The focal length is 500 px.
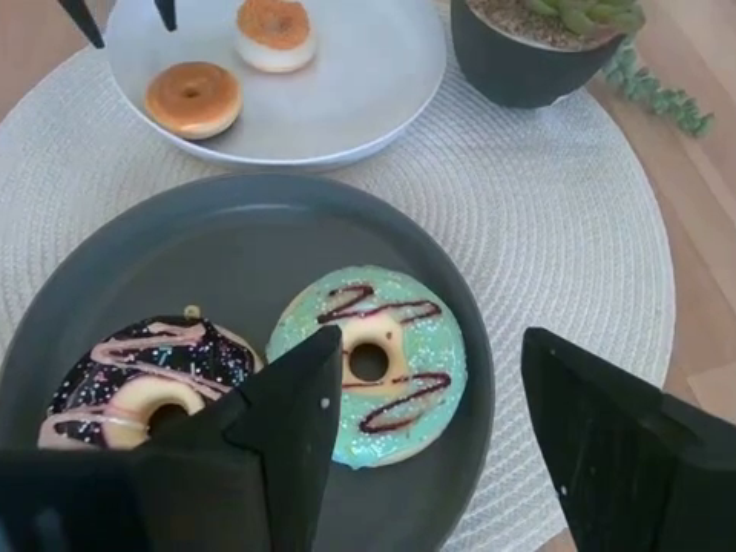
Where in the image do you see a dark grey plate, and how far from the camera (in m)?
[101,292], 0.227 m

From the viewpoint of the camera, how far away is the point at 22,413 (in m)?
0.194

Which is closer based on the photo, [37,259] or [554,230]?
[37,259]

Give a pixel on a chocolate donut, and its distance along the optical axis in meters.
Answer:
[152, 382], 0.187 meters

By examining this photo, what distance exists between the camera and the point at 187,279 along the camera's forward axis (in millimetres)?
237

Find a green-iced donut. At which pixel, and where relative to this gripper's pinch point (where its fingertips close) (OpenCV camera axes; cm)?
(367, 365), offset (-1.5, 2.0, 10.2)

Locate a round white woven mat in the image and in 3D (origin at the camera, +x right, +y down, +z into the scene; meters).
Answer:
(574, 230), at (0.116, -0.025, 0.273)

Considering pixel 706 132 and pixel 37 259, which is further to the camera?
pixel 706 132

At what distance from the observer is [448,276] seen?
229 millimetres

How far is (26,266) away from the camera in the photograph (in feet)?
0.784

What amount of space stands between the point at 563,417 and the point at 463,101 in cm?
26.3

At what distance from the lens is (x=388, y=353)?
208mm

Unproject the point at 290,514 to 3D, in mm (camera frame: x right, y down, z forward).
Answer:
(-11, 33, 69)

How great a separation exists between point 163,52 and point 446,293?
0.225 m

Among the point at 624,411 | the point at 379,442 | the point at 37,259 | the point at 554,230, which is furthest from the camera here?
the point at 554,230

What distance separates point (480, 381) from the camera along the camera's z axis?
206 mm

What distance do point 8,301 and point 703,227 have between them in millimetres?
366

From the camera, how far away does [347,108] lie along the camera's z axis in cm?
29.6

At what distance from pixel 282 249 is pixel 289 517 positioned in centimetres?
18.8

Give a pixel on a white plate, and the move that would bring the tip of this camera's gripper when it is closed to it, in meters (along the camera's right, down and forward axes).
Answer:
[359, 77], offset (-0.020, -0.141, 0.199)

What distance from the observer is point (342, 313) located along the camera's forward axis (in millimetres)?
205

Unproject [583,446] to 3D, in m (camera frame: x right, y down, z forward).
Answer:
(0.035, 0.028, 0.080)
